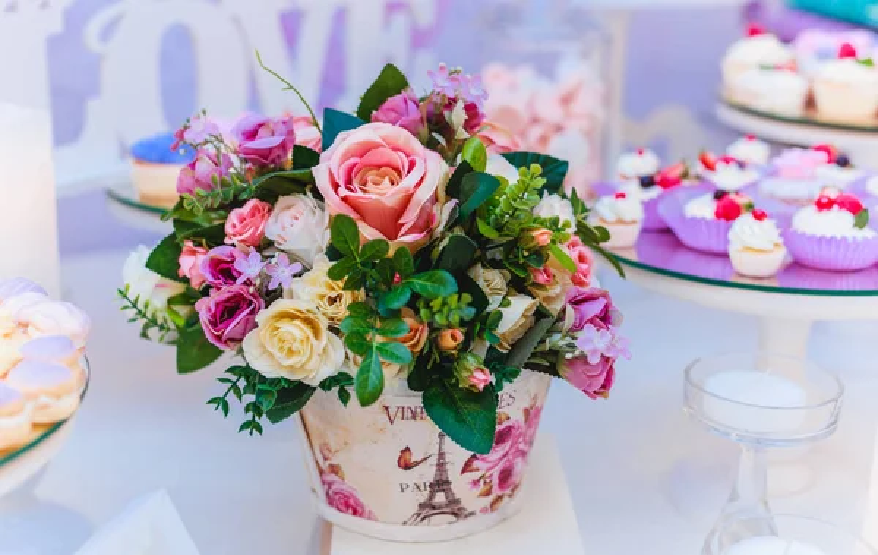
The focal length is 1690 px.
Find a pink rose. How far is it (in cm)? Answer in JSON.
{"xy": [384, 183], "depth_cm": 102.9}
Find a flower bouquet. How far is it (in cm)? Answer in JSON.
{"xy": [384, 299], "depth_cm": 101.8}
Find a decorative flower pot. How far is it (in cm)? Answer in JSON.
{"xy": [417, 464], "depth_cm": 109.2}
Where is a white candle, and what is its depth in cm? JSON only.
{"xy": [754, 401], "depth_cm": 118.1}
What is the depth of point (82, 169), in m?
1.564
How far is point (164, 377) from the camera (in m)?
1.465
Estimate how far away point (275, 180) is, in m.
1.091
